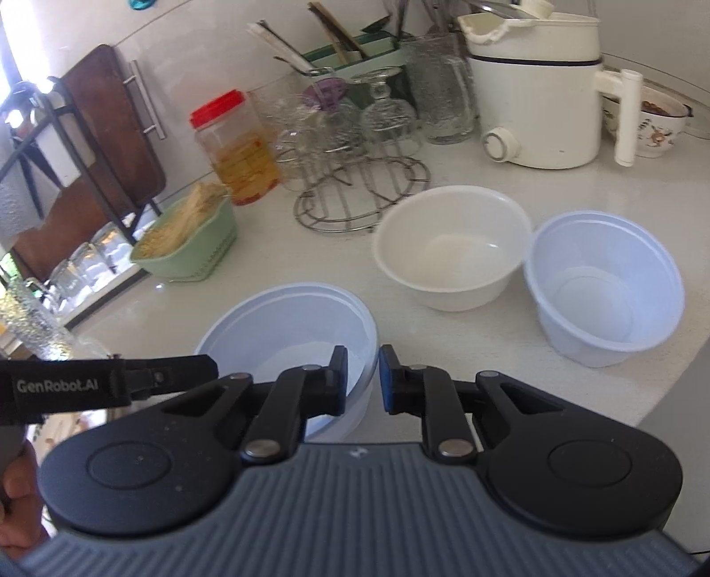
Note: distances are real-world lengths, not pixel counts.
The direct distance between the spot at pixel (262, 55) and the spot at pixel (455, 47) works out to 12 inches.
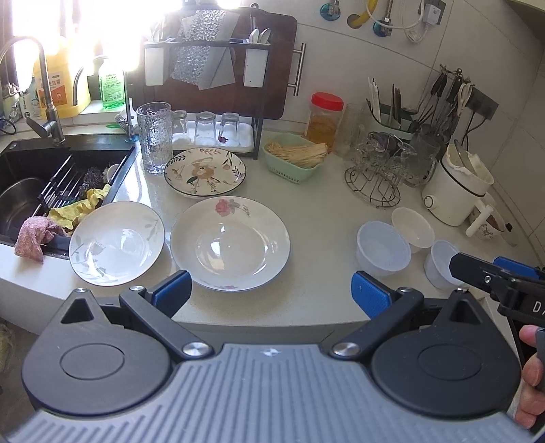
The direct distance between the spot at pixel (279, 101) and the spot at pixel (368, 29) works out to 14 inches.
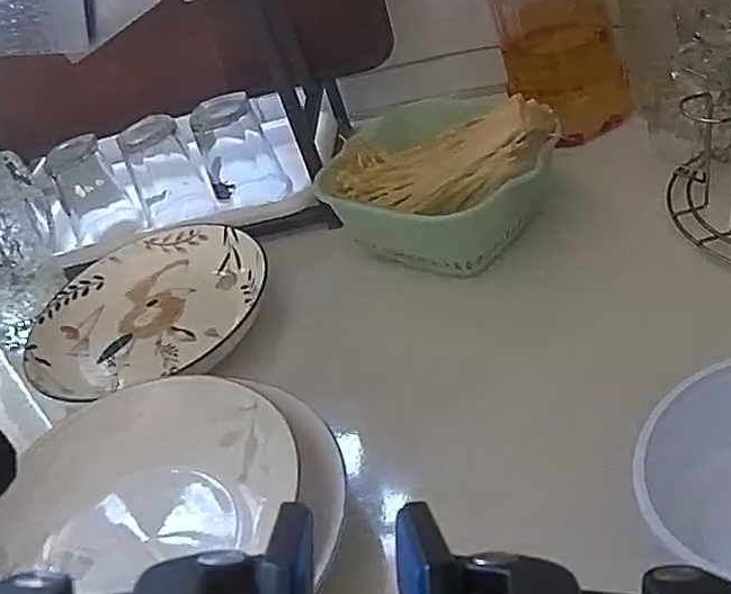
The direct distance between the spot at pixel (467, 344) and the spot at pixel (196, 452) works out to 7 inches.
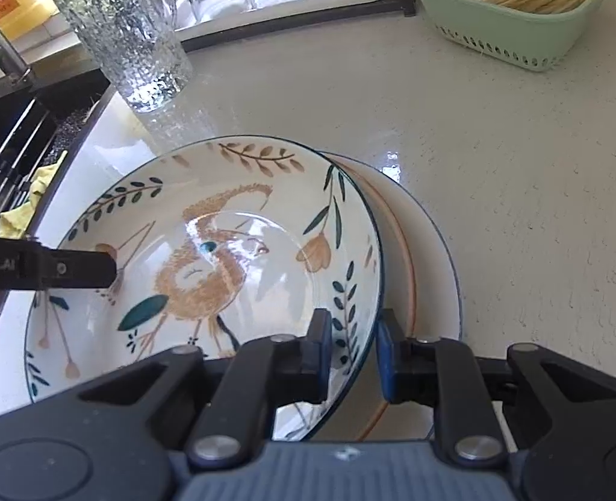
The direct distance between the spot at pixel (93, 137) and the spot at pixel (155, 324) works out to 12 inches.
